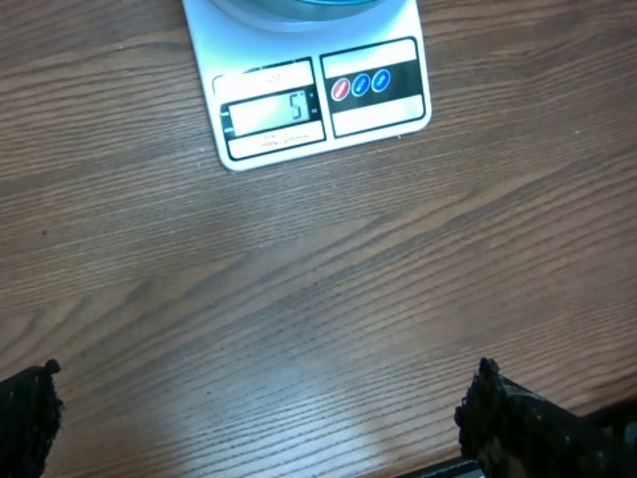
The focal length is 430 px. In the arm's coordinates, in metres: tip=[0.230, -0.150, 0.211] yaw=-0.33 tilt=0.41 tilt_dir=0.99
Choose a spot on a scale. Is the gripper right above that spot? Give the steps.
Scale: pixel (316, 88)
Going straight down, the gripper lands at: (235, 267)
Error right in the image: about 0.054 m
Error up in the image: about 0.124 m
Image right, in the arm's axes = (cos(yaw), sin(yaw)) = (cos(-0.33), sin(-0.33)) = (0.946, -0.324)
Image up, in the arm's axes = (-sin(yaw), cos(yaw)) = (0.324, 0.946)
Move = error right * image right + error up * image up = 0.054 * (0.946, -0.324) + 0.124 * (0.324, 0.946) = (0.091, 0.100) m
Goal = tip + move = (0.230, -0.150) + (0.091, 0.100) = (0.321, -0.050) m
Distance to move = sqrt(0.091^2 + 0.100^2) = 0.135 m
Lined up (within 0.02 m)? 0.135 >= 0.02, so no
